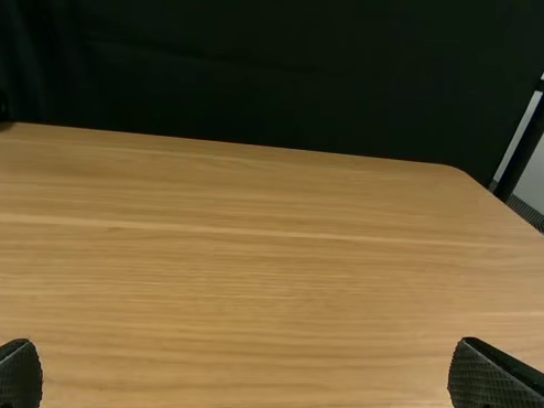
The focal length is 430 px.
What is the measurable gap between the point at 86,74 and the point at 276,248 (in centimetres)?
43.2

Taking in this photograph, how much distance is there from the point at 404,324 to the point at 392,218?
0.18m

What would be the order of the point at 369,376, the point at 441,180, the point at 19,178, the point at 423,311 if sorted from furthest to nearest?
the point at 441,180 → the point at 19,178 → the point at 423,311 → the point at 369,376

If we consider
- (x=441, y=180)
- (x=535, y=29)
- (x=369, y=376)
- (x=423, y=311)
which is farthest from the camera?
(x=535, y=29)

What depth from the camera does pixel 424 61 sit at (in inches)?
27.35

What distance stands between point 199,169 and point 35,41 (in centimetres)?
32.7

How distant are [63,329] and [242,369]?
0.12 meters

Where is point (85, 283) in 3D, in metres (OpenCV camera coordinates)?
(-0.145, 0.062, 0.321)

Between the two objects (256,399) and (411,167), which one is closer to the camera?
(256,399)

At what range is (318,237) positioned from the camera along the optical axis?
0.44 m

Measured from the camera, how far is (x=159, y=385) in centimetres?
25.8

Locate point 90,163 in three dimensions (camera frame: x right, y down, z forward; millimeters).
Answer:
(-213, -47, 488)

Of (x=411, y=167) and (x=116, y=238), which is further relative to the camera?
(x=411, y=167)

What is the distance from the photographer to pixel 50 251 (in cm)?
34.4

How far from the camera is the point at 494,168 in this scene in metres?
0.81

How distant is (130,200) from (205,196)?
0.266ft

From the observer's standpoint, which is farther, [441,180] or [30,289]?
[441,180]

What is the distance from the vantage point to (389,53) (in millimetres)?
682

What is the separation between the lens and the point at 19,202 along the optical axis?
0.40 metres

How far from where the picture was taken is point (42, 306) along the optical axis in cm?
29.4

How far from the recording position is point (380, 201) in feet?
1.78

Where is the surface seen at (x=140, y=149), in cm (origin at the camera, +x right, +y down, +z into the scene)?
(-17.1, -7.1, 54.6)

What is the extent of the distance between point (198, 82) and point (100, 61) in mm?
149
